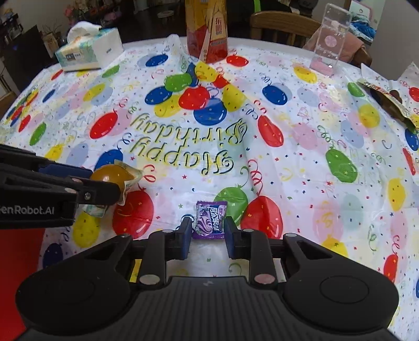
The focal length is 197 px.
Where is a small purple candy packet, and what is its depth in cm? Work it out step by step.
Location: (209, 220)
Edges: (208, 238), (211, 201)
Span in the image = √((211 − 208)² + (238 − 201)²) = 37 px
Real span ≈ 3.0 cm
Depth = focal length × real span / span in the image = 197 × 3.0 / 37 = 16.0 cm
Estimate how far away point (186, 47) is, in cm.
32.9
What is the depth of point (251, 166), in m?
0.187
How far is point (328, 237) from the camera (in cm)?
15.7
